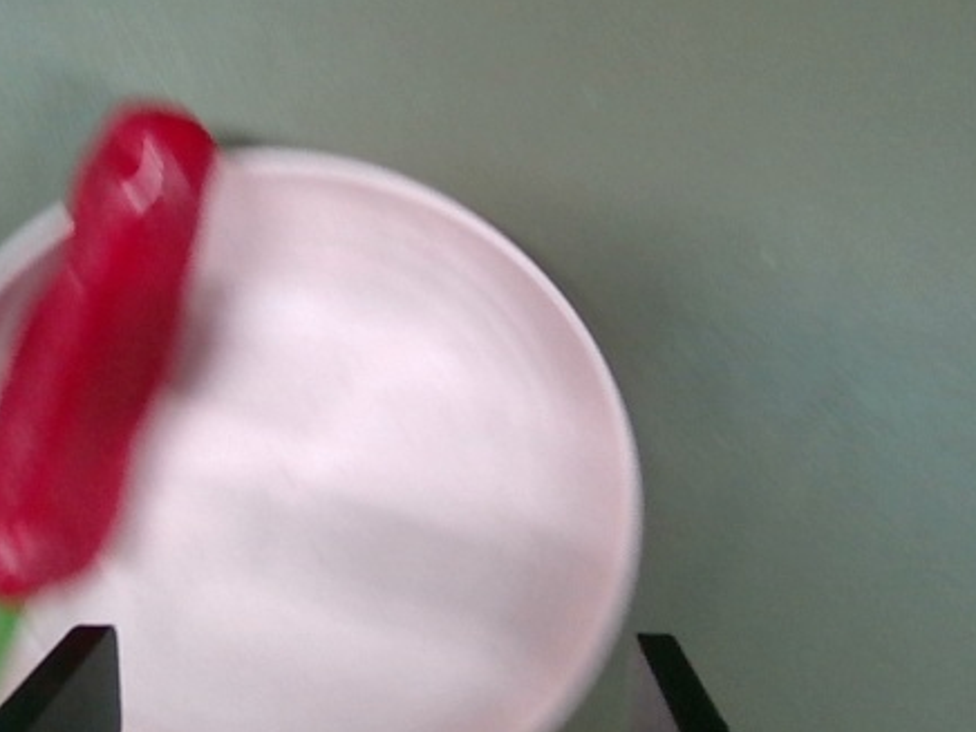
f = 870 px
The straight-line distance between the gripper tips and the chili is 9.8 cm.
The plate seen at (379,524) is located 9.4 cm from the end effector's fingertips.
